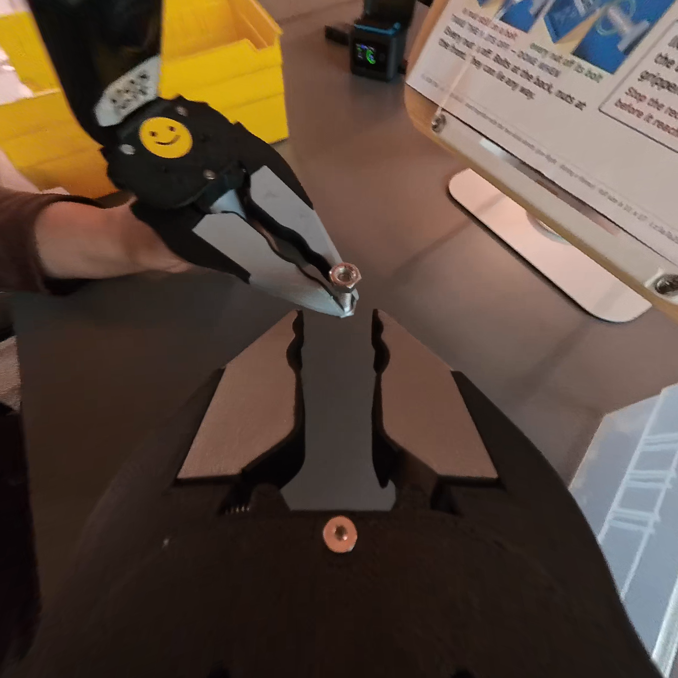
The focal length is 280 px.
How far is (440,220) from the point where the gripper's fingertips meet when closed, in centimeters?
22.1

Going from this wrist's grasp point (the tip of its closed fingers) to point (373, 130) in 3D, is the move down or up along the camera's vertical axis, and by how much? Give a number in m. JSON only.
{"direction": "up", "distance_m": 0.266}

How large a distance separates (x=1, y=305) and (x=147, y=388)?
300 millimetres

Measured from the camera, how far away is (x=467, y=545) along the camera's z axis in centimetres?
4.9

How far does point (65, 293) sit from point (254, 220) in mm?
224

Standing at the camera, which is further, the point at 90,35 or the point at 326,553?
the point at 90,35

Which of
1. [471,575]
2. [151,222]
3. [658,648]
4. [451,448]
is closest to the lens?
[471,575]

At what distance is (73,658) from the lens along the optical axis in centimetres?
3.8

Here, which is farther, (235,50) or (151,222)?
(235,50)

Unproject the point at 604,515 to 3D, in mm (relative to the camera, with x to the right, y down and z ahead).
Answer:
(141, 94, 151)

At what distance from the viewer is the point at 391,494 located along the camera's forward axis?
19.8 cm

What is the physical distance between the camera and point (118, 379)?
9.45 inches

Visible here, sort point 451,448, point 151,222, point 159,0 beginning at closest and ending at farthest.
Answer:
point 451,448, point 159,0, point 151,222

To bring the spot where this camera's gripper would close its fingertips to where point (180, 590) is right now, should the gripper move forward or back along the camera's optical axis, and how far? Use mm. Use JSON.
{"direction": "back", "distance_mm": 110}

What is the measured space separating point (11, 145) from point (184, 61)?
0.18 metres

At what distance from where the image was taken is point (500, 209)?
30.7cm

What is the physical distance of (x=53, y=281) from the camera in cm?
25.2

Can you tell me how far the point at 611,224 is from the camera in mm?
176

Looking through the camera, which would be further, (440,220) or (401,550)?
(440,220)

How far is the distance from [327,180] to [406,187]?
0.09 m

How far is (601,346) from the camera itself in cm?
24.0

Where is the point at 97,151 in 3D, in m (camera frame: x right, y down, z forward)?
(-0.251, -0.195, 0.296)

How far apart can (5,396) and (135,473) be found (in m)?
1.52

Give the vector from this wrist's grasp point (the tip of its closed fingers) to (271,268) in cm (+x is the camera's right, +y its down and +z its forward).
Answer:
(-4.0, -2.9, 1.9)

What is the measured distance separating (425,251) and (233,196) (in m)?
0.19

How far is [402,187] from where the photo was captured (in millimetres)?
331

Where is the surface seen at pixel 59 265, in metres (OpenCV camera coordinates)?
(-0.232, -0.061, 0.236)
